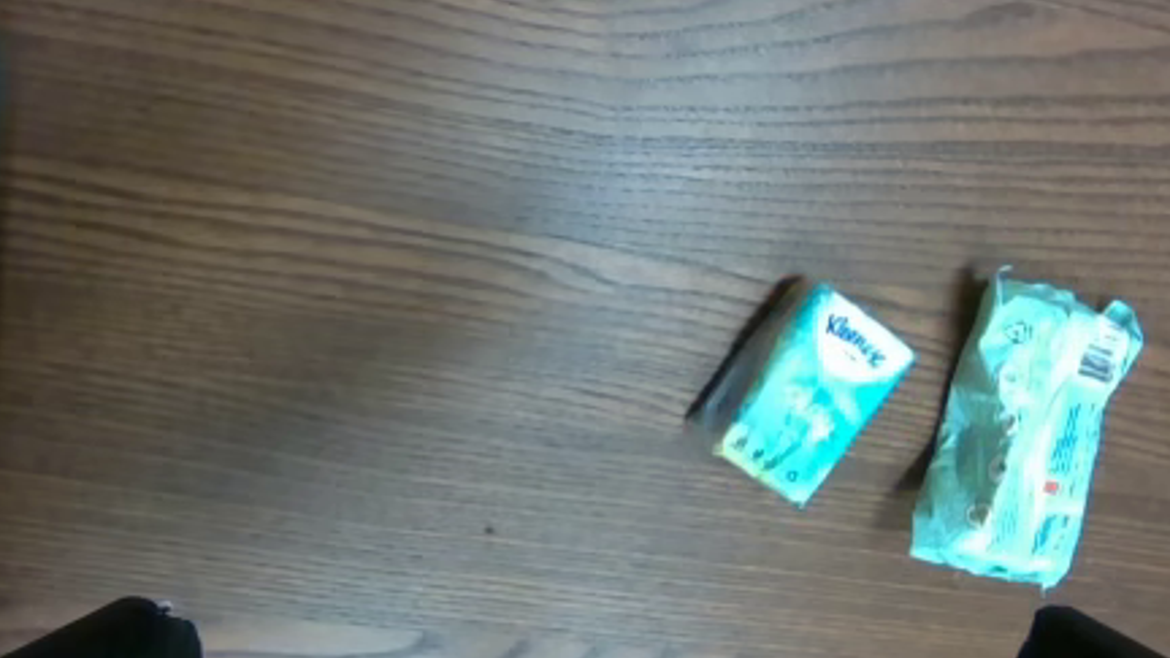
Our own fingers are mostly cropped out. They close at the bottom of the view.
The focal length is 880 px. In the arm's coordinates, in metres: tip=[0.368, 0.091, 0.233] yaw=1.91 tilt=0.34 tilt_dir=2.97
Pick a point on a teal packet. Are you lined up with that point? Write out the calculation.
Teal packet: at (1049, 353)
Where the gripper would land: (488, 314)
Gap right in the picture ≈ 0.217 m
Gap up in the picture ≈ -0.014 m
Picture right, in the arm's axes = (cos(yaw), sin(yaw)) = (cos(1.91), sin(1.91)) = (-0.333, 0.943)
Picture up, in the arm's axes = (-sin(yaw), cos(yaw)) = (-0.943, -0.333)
Move = gap right · picture right + gap up · picture up = 0.217 · (-0.333, 0.943) + (-0.014) · (-0.943, -0.333) = (-0.059, 0.209) m
New position = tip + move = (0.368, 0.091) + (-0.059, 0.209) = (0.309, 0.300) m
Distance to move = √((-0.059)² + 0.209²) = 0.217 m
Lined up (within 0.02 m)? 0.217 ≥ 0.02, so no
